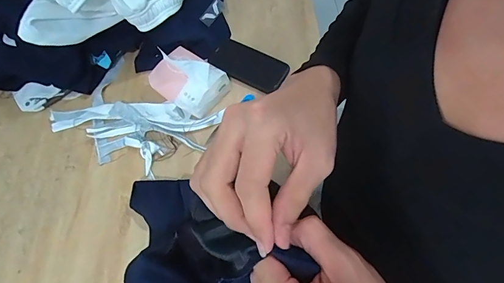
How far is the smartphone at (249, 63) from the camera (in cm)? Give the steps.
Edges: (216, 51), (283, 81)
Actual size across the view ≈ 14.3 cm
Size in pixels = √((283 - 216)² + (81 - 51)²) = 73 px
Focal length ≈ 350 px
Depth = focal length × actual size / size in pixels = 350 × 14.3 / 73 = 68.6 cm
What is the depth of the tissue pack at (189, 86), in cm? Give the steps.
Edges: (159, 49), (229, 91)
Actual size across the view ≈ 14.5 cm
Size in pixels = √((229 - 159)² + (91 - 49)²) = 82 px
Depth = focal length × actual size / size in pixels = 350 × 14.5 / 82 = 61.9 cm
